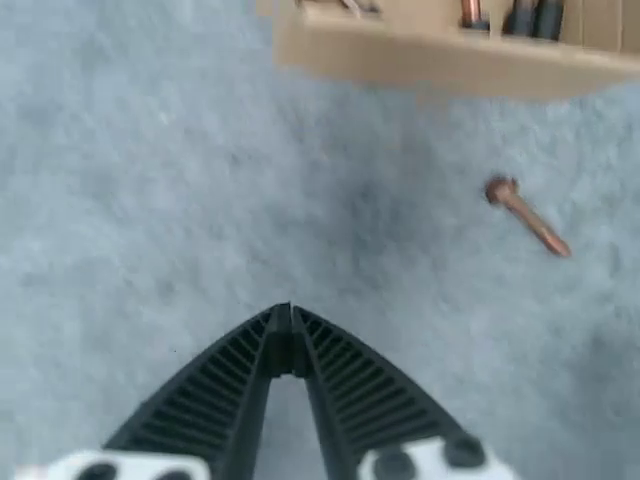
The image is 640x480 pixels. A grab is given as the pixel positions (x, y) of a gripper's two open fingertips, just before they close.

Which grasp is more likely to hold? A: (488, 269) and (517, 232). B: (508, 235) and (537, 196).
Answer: B

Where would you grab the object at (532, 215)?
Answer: [[517, 241], [541, 201]]

